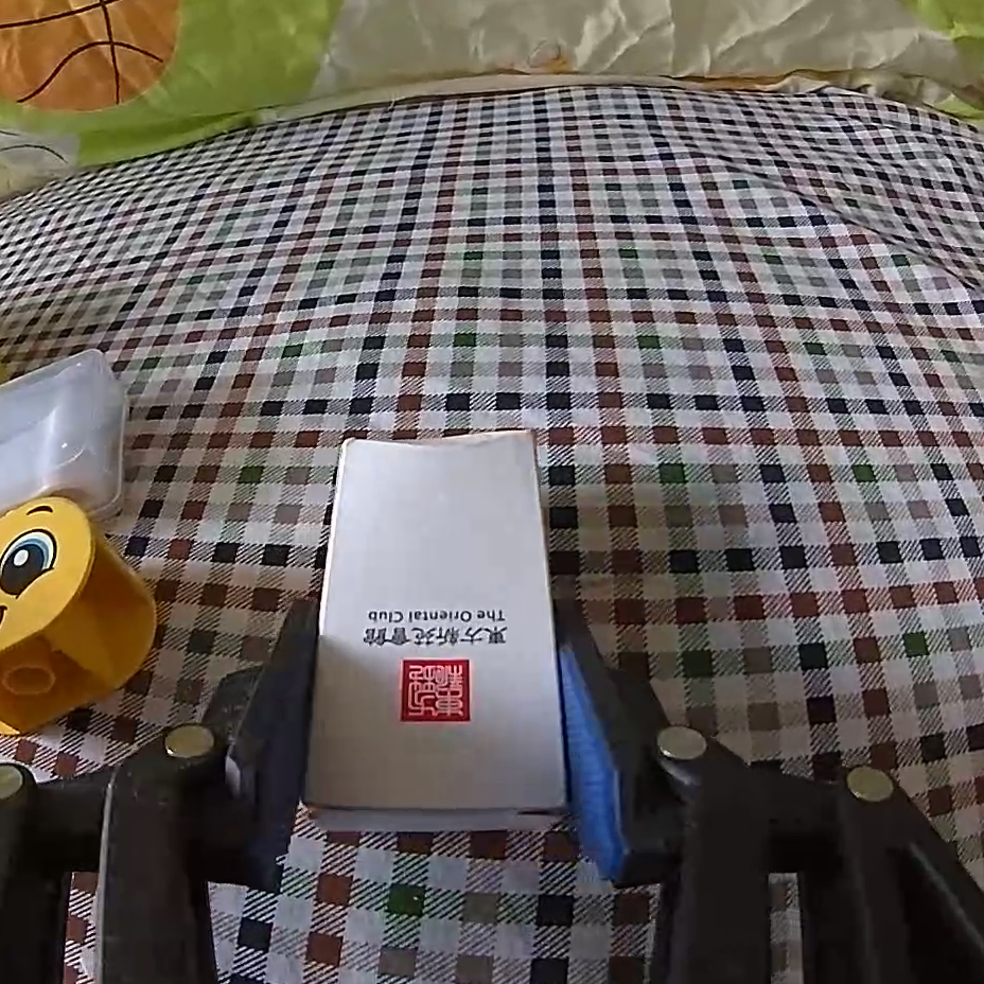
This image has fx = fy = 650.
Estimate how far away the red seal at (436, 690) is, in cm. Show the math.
True size: about 1.1 cm
Endpoints: (401, 690), (469, 690)
Apparent size = 469 - 401 = 68 px
Depth = focal length * true size / apparent size = 650 * 1.1 / 68 = 10.5 cm
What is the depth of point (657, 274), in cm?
20.4
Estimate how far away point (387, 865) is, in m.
0.10
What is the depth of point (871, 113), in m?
0.27
